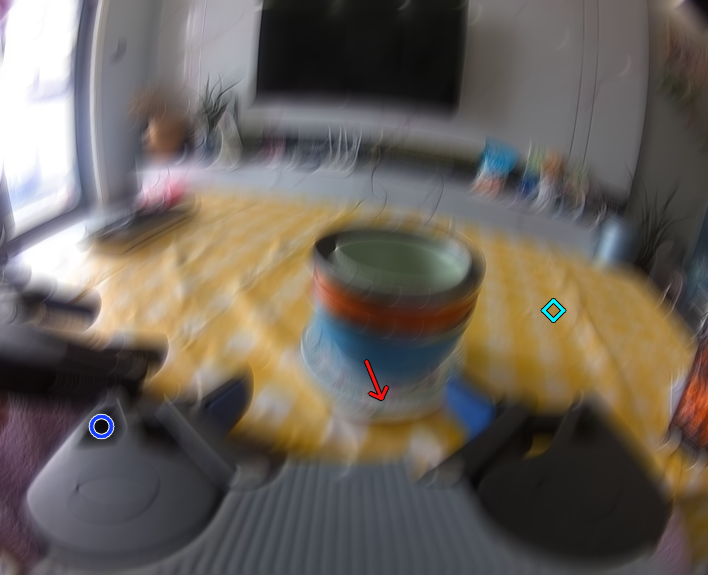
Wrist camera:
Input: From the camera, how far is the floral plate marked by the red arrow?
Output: Roughly 9.7 inches from the viewpoint.
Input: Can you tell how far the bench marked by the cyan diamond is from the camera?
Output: Looks like 16.1 inches.
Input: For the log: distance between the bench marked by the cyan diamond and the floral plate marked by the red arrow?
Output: Estimated: 12.5 inches.
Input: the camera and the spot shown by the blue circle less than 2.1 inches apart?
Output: Nope
